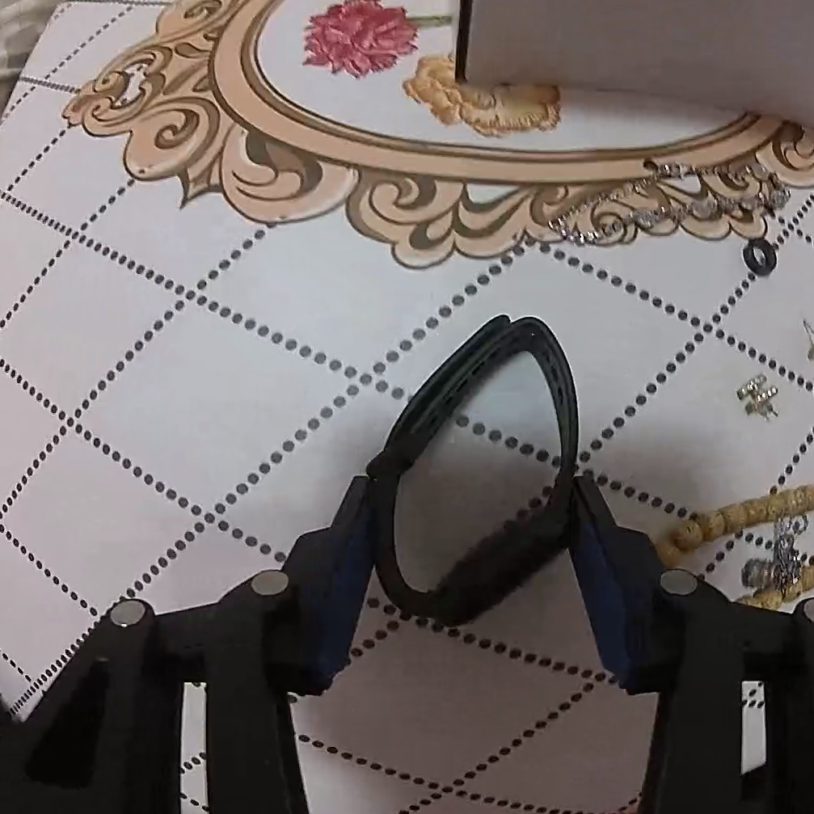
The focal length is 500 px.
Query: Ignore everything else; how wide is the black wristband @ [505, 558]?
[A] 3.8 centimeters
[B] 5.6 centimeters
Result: B
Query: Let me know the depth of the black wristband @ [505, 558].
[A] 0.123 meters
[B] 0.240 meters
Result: A
